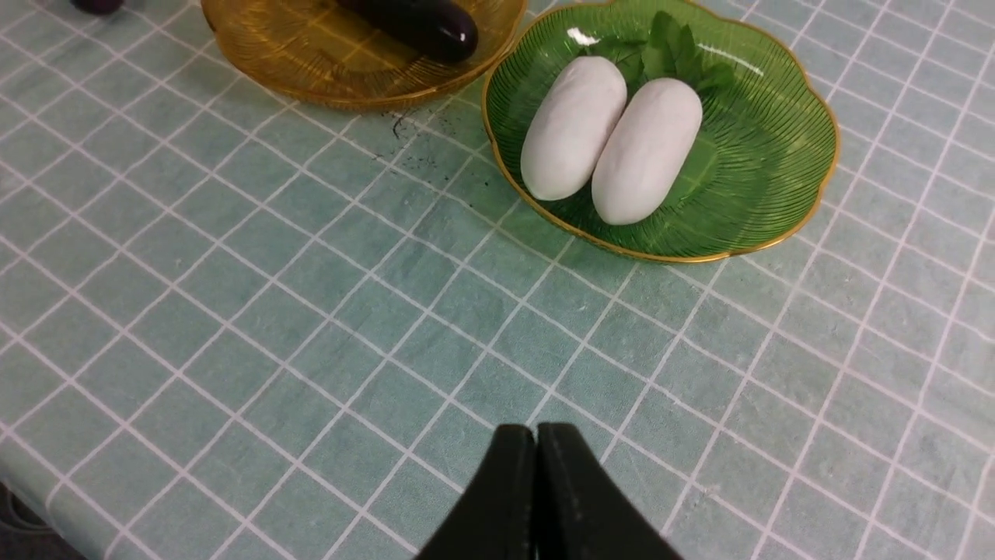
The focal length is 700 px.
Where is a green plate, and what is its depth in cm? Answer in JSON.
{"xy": [741, 203], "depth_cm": 52.8}
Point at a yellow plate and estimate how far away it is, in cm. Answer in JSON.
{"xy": [301, 45], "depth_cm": 58.4}
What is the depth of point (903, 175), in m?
0.552
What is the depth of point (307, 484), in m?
0.413
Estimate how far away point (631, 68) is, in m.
0.564
